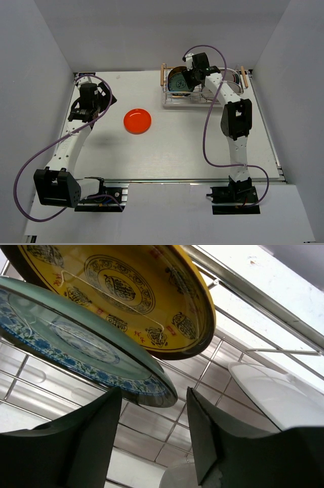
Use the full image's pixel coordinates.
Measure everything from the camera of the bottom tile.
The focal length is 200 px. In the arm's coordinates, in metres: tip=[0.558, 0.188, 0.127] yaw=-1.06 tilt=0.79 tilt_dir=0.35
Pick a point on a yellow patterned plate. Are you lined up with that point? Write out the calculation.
Yellow patterned plate: pixel (126, 293)
Where the gripper would land if lowered straight down: (151, 388)
Gap right in the picture ~ -0.019 m
Gap up in the picture ~ 0.072 m
Picture right, in the arm's axes = (cos(yaw), sin(yaw)) = (cos(-1.06), sin(-1.06)) = (0.489, -0.872)
Picture up, in the arm's axes = (-sin(yaw), cos(yaw)) = (0.872, 0.489)
Move = gap right * picture right + gap up * picture up = -0.019 * (0.489, -0.872) + 0.072 * (0.872, 0.489) = (0.053, 0.052) m
Target = tip + move = (0.558, 0.188) + (0.053, 0.052) = (0.611, 0.240) m
Distance to move = sqrt(0.053**2 + 0.052**2) = 0.074 m
Lined up (within 0.02 m)? 0.074 >= 0.02, so no
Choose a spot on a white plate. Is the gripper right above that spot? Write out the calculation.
White plate: pixel (274, 394)
Where the gripper would land if lowered straight down: (151, 388)
Gap right in the picture ~ 0.072 m
Gap up in the picture ~ 0.004 m
Picture right, in the arm's axes = (cos(yaw), sin(yaw)) = (cos(-1.06), sin(-1.06)) = (0.489, -0.872)
Picture up, in the arm's axes = (-sin(yaw), cos(yaw)) = (0.872, 0.489)
Move = gap right * picture right + gap up * picture up = 0.072 * (0.489, -0.872) + 0.004 * (0.872, 0.489) = (0.039, -0.061) m
Target = tip + move = (0.558, 0.188) + (0.039, -0.061) = (0.597, 0.127) m
Distance to move = sqrt(0.039**2 + (-0.061)**2) = 0.072 m
Lined up (within 0.02 m)? 0.072 >= 0.02, so no
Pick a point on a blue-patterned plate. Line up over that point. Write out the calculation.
Blue-patterned plate: pixel (86, 354)
Where the gripper would land if lowered straight down: (151, 388)
Gap right in the picture ~ -0.054 m
Gap up in the picture ~ 0.027 m
Picture right, in the arm's axes = (cos(yaw), sin(yaw)) = (cos(-1.06), sin(-1.06)) = (0.489, -0.872)
Picture up, in the arm's axes = (-sin(yaw), cos(yaw)) = (0.872, 0.489)
Move = gap right * picture right + gap up * picture up = -0.054 * (0.489, -0.872) + 0.027 * (0.872, 0.489) = (-0.003, 0.060) m
Target = tip + move = (0.558, 0.188) + (-0.003, 0.060) = (0.555, 0.248) m
Distance to move = sqrt((-0.003)**2 + 0.060**2) = 0.060 m
Lined up already (within 0.02 m)? 0.060 >= 0.02, so no
